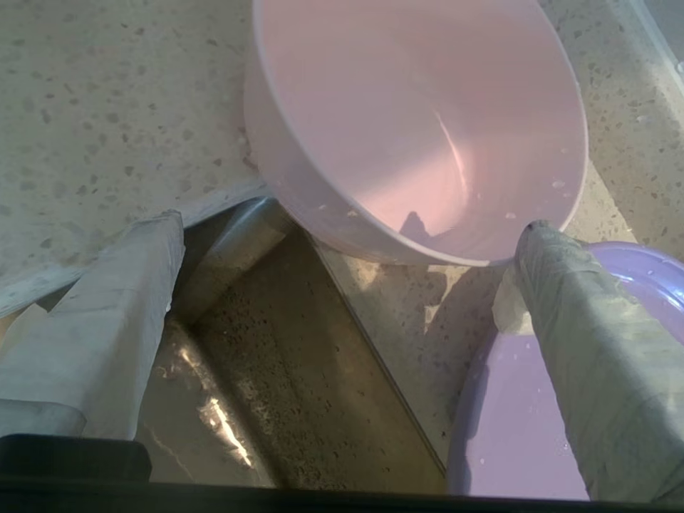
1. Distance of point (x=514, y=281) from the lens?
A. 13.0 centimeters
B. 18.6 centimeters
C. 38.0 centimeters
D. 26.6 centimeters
A.
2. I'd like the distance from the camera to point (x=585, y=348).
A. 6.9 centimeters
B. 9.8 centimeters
B.
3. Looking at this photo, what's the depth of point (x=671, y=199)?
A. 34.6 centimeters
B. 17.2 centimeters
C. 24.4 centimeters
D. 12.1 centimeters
C.
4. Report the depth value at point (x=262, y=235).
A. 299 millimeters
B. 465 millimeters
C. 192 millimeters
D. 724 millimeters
C.
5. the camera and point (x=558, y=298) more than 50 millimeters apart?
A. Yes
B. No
A.
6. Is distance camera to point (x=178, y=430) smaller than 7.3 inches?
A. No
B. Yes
A.
